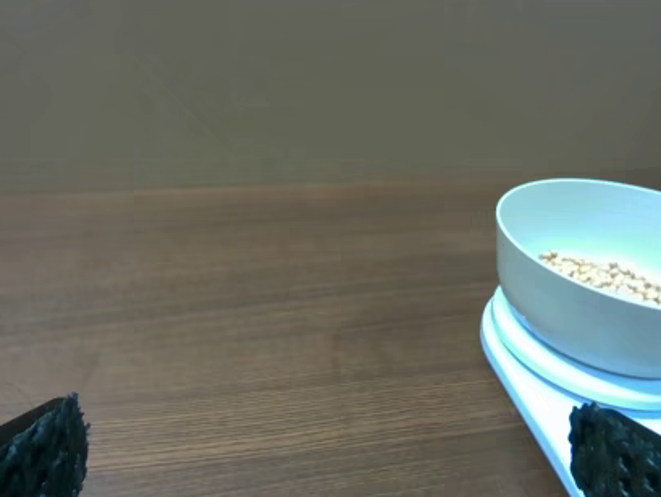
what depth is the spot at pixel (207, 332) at 0.385 meters
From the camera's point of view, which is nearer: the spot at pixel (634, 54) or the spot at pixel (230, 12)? the spot at pixel (230, 12)
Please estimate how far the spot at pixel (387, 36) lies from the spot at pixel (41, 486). 0.553 meters
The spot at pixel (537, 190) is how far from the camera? 0.375 meters
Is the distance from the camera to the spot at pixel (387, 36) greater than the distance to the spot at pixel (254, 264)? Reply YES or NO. YES
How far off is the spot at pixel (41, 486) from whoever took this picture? 0.084 meters
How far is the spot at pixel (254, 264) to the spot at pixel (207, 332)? 0.096 meters
